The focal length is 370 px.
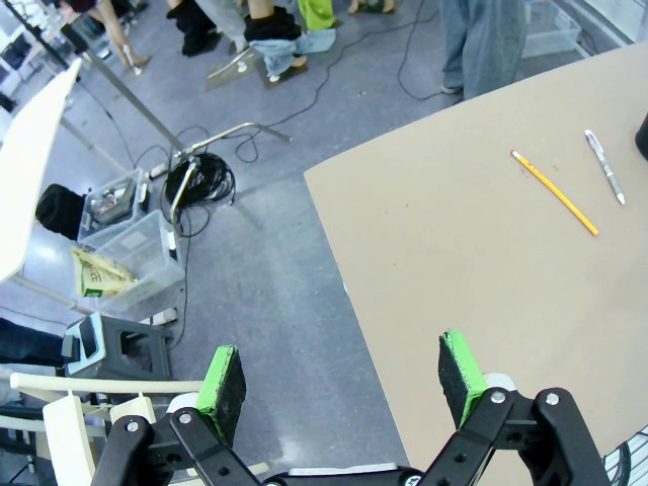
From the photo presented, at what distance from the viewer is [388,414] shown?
4.079ft

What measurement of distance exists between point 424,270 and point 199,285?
1.44m

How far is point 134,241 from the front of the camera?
72.33 inches

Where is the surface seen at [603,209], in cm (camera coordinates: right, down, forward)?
(42.2, -5.8, 43.5)

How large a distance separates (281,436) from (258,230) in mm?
937

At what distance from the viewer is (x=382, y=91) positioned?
1810mm

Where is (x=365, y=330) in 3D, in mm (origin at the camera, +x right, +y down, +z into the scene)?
(57, 112, 485)

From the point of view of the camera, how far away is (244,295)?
1.62 metres

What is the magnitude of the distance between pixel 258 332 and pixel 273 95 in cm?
137.8

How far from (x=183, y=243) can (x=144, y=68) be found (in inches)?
84.19

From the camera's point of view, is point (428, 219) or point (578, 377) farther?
point (428, 219)

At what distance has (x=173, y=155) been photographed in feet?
7.08

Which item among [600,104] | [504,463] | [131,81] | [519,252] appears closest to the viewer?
[504,463]

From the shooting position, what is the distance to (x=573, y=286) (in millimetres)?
415

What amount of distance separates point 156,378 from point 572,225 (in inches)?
61.19

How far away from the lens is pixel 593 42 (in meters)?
1.56

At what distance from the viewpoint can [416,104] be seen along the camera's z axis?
1711 mm

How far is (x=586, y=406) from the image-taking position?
35.1 centimetres

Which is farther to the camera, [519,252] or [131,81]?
[131,81]

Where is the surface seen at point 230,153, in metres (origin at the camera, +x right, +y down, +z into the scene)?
(-0.525, -0.532, 1.986)

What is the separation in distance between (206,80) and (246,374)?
6.677 ft

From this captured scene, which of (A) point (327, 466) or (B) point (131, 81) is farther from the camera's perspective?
(B) point (131, 81)

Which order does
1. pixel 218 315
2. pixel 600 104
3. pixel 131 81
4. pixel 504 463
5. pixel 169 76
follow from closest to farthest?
pixel 504 463, pixel 600 104, pixel 218 315, pixel 169 76, pixel 131 81
